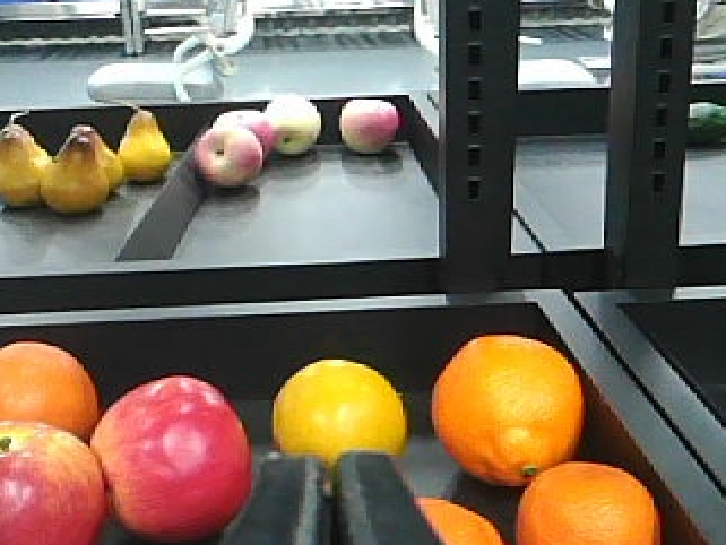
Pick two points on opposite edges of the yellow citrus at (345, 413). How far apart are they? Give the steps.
Real span ~ 8.1 cm
Edge pixels: (272, 413), (405, 413)
Apparent span = 405 - 272 = 133 px
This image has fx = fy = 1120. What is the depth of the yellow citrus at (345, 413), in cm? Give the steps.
Depth = focal length * real span / apparent span = 1120 * 8.1 / 133 = 68.2 cm
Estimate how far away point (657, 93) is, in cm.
78.4
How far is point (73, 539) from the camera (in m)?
0.575
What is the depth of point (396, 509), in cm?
10.3
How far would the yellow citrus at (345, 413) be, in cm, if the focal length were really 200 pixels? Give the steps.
Depth = focal length * real span / apparent span = 200 * 8.1 / 133 = 12.2 cm
